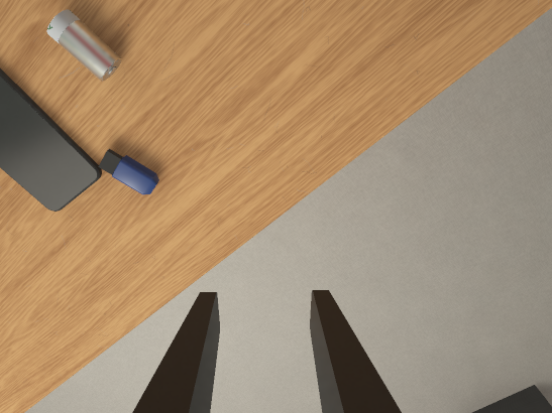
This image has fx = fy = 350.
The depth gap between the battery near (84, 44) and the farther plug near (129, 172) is 2.3 in.
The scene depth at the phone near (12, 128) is 12.6 in.
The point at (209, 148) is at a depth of 13.5 in.
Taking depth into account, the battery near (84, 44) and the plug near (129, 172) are 4.4 in apart.
